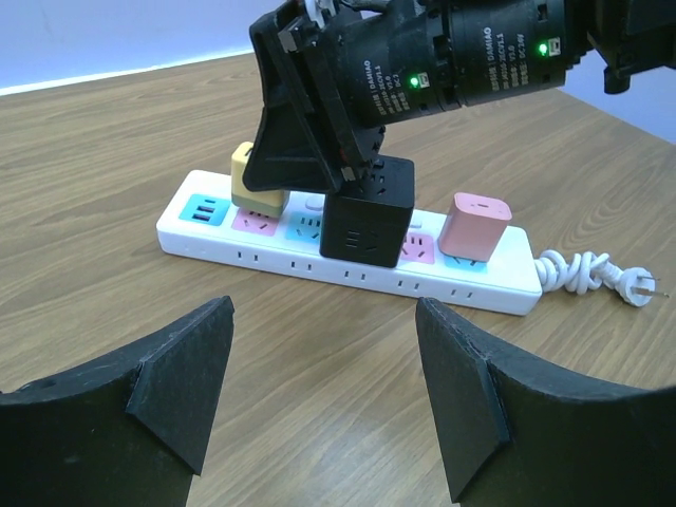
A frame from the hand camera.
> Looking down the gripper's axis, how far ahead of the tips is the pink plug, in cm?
Roughly 11.9 centimetres.
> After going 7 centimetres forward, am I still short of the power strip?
Yes.
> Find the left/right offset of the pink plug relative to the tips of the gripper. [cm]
10.1 centimetres right.
